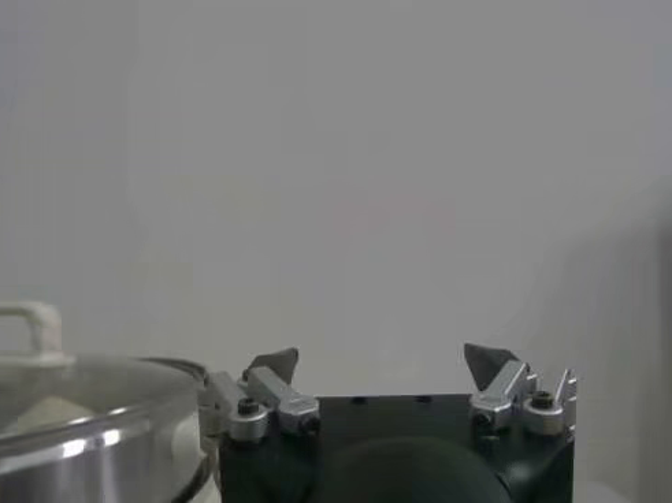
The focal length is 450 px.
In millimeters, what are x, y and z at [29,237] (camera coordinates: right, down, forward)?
(-431, -20, 667)

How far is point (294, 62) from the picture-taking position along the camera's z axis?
67.8 centimetres

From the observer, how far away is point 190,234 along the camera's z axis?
667 mm

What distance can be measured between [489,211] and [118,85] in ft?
1.88

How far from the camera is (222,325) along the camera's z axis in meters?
0.66

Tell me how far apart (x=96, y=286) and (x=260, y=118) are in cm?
33.6

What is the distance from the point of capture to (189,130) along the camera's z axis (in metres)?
0.68

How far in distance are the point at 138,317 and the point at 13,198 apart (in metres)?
0.24

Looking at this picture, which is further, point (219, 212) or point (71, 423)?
point (219, 212)

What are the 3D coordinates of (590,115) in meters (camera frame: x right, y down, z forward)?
(0.392, -0.210, 0.665)

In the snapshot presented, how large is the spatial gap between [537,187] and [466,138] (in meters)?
0.13

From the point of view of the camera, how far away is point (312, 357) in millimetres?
653

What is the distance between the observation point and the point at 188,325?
66.1 centimetres

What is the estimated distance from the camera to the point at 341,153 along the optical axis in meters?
0.67

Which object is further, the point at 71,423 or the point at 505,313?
the point at 505,313

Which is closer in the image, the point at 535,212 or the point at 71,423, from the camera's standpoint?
the point at 71,423

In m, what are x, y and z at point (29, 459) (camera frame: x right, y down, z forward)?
(-0.144, 0.099, 0.221)

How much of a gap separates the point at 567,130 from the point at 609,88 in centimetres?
9.9

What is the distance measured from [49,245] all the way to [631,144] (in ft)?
2.87

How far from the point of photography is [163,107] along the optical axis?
2.223ft

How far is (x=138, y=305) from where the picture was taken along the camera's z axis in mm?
662
